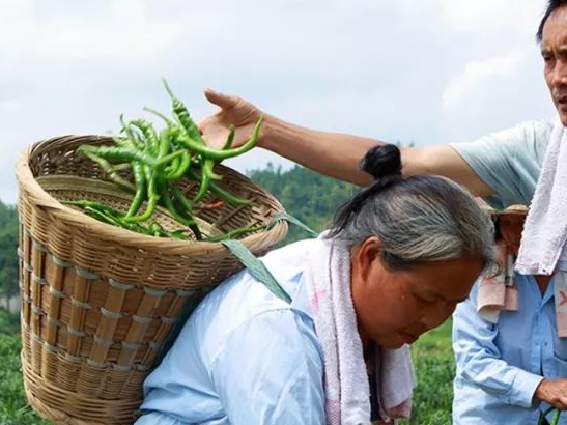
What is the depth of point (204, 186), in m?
2.785
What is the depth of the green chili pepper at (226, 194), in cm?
284.0
